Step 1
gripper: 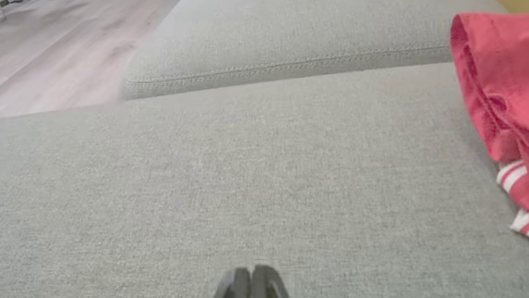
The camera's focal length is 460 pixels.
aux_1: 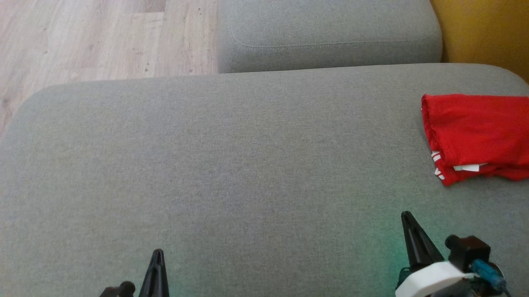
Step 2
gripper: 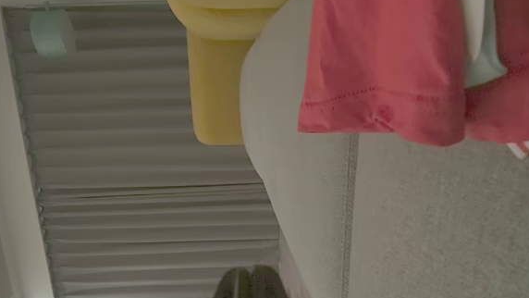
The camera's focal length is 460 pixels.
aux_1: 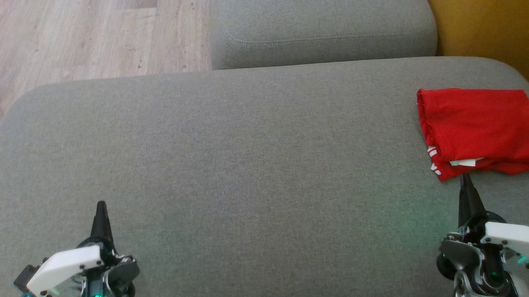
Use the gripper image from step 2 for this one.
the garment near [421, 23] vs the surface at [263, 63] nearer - the garment near [421, 23]
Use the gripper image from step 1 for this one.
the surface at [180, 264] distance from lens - 0.21 metres
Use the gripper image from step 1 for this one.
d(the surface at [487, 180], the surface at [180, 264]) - 0.17 metres
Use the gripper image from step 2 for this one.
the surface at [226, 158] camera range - 3.78 metres
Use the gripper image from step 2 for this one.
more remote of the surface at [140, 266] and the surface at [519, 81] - the surface at [140, 266]
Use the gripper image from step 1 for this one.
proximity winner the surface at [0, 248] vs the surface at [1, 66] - the surface at [0, 248]
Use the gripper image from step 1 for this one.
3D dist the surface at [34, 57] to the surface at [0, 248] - 2.22 metres
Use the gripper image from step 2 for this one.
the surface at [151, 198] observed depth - 3.78 metres
